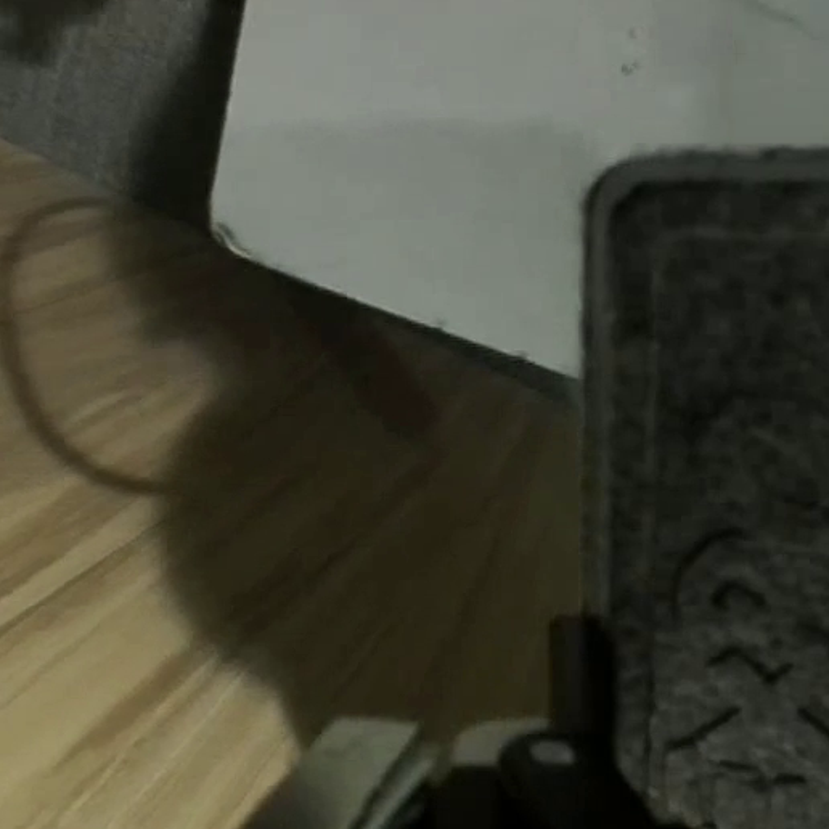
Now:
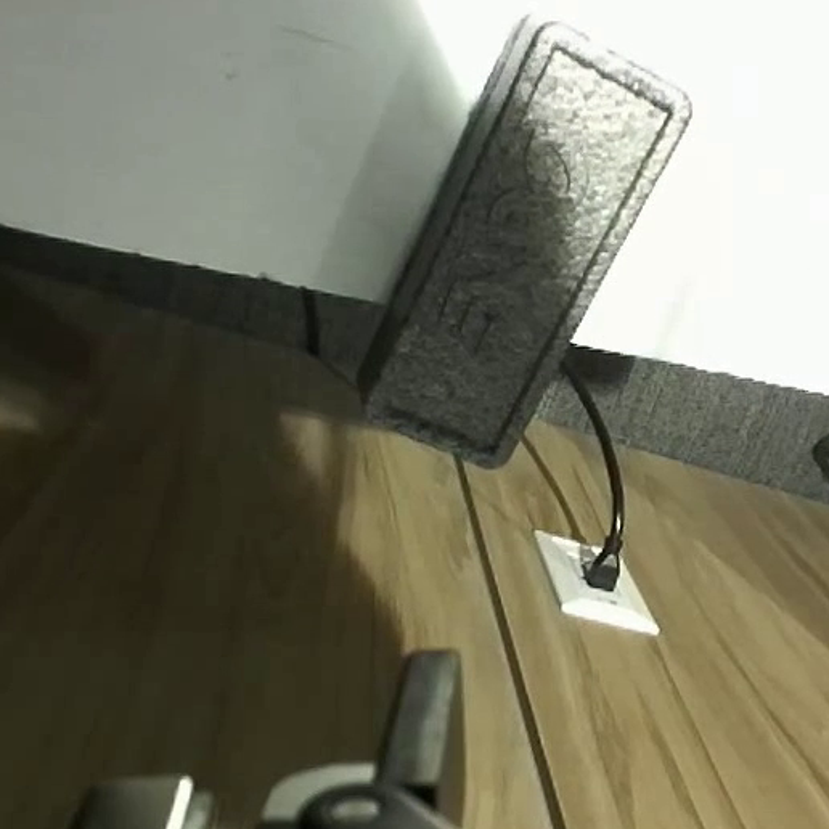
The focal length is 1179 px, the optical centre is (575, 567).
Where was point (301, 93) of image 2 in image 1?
[735, 107]
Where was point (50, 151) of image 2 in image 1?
[342, 164]
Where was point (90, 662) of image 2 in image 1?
hidden
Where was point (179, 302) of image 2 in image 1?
[532, 371]
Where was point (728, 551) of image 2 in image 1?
out of view
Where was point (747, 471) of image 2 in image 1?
out of view
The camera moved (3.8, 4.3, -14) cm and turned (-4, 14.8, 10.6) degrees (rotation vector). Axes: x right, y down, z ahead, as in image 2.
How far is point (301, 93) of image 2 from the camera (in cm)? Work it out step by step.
In image 1: (735, 107)
Lens distortion: small
With the camera's turn undone = (735, 107) rotated by (4, -14.8, -10.6) degrees = (332, 11)
Disparity in y = 11 - 93 = -82 px
Pixels from centre = 11 - 567 = -556 px
Depth = (focal length × move down - pixels from centre × move ahead) / disparity = (1179 × 4.3 - (-556) × (-14)) / (-82) = (5069.7 - 7784) / (-82) = -2714.3 / (-82) = 33.1 cm
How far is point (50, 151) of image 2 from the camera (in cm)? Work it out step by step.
In image 1: (342, 164)
Lens distortion: small
With the camera's turn undone = (342, 164) rotated by (4, -14.8, -10.6) degrees = (-101, 110)
Disparity in x = -101 - 50 = -151 px
Pixels from centre = -101 - 575 = -676 px
Depth = (focal length × move right - pixels from centre × move ahead) / disparity = (1179 × 3.8 - (-676) × (-14)) / (-151) = (4480.2 - 9464) / (-151) = -4983.8 / (-151) = 33.0 cm
